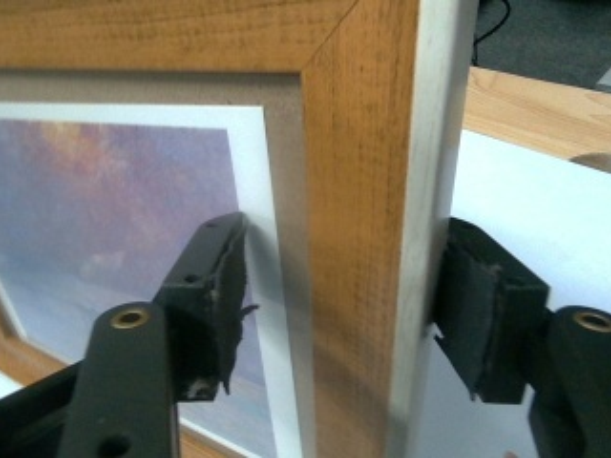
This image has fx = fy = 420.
340 cm: is the spot at pixel x=558, y=27 farther than that from the camera? Format: JSON
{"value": false}
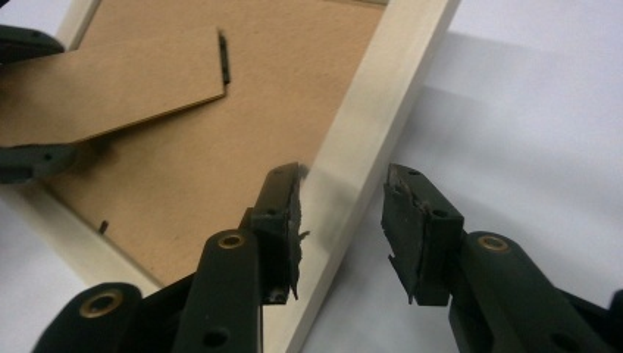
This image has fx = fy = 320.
10 cm: is the spot at pixel x=53, y=161 farther than that from the camera? Format: JSON
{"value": true}
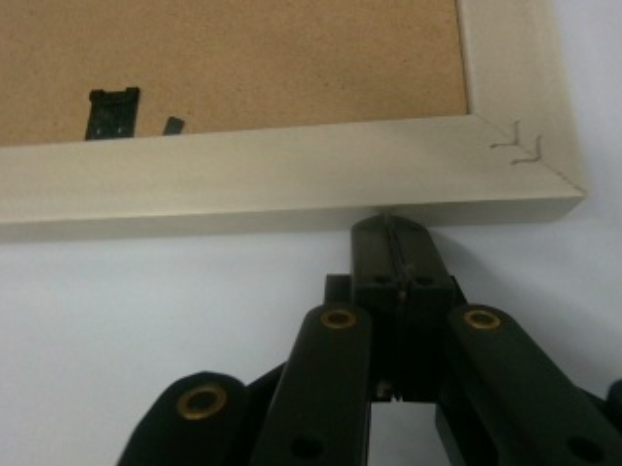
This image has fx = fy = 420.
30 cm: is the spot at pixel x=127, y=375 farther than that from the camera? Format: JSON
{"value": false}
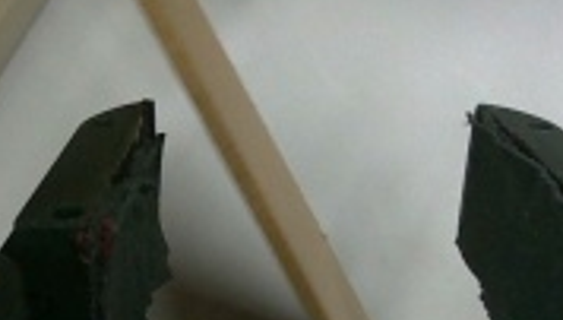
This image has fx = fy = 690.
9 cm: is the spot at pixel x=396, y=11 farther than that from the camera? Format: JSON
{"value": true}
